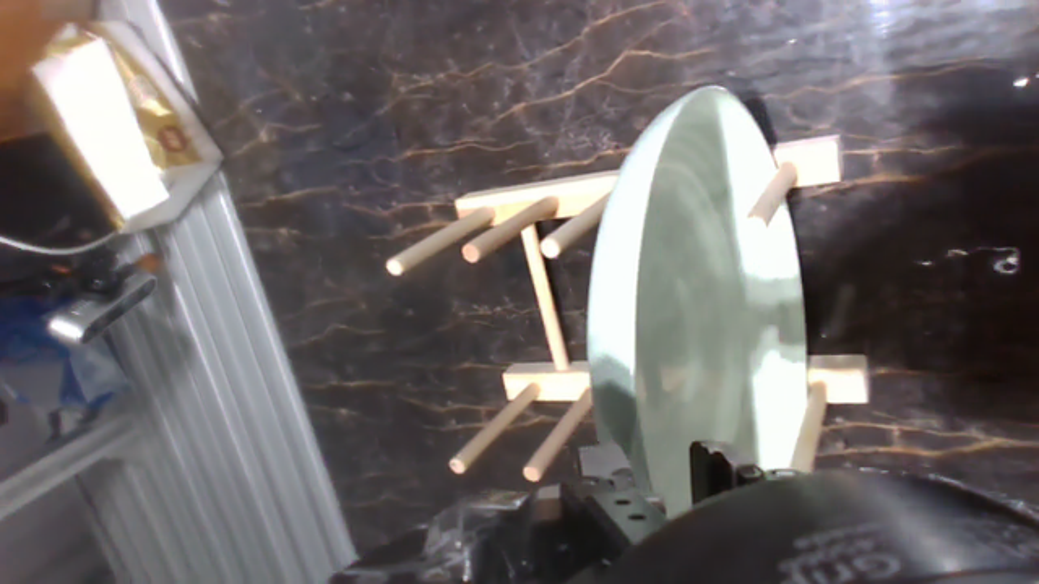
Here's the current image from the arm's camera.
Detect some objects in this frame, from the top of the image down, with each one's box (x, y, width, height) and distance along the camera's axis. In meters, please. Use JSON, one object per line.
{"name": "gold and white package", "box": [32, 23, 190, 209], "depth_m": 0.485}
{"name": "wooden dish rack", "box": [386, 136, 483, 346], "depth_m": 0.423}

